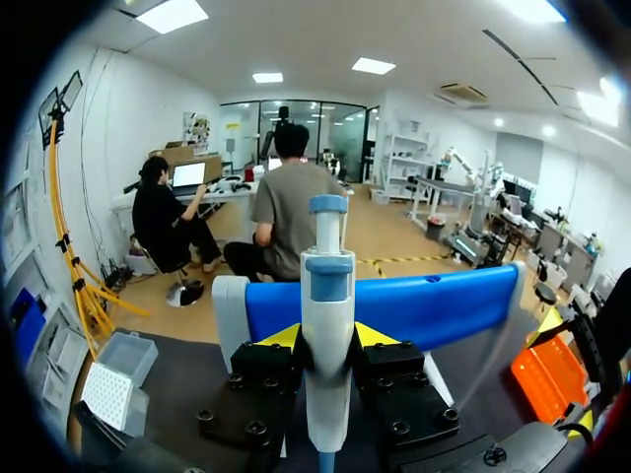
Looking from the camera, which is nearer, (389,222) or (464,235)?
(464,235)

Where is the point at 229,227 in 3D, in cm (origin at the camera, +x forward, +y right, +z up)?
(267.6, -132.8, 26.8)

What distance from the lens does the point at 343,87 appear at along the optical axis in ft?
12.96

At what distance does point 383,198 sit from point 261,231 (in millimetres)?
3392

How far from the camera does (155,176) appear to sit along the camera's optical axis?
1023 mm

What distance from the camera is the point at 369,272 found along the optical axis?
1.95 m

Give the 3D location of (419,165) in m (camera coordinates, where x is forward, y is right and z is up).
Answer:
(4.149, 2.125, 1.844)

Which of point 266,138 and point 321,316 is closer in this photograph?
point 321,316

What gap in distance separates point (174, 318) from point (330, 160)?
1791mm

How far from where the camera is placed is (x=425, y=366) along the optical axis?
1.041 ft

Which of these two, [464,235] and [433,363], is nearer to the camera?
[433,363]

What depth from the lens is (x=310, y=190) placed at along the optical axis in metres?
1.08

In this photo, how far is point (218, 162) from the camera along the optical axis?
9.413 ft

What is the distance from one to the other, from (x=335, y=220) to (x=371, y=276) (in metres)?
1.87

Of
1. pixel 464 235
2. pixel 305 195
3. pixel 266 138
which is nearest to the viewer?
pixel 305 195

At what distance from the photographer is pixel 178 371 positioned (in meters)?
0.26

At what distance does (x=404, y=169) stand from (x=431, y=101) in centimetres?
190.9

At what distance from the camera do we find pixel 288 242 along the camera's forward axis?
1.09 meters

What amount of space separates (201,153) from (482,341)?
5.01 m

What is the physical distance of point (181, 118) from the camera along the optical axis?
2.57 m

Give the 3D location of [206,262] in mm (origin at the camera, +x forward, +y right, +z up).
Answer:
(1684, -1079, -146)

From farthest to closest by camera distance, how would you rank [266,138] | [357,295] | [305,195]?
[266,138] → [305,195] → [357,295]

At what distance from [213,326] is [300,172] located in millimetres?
1179
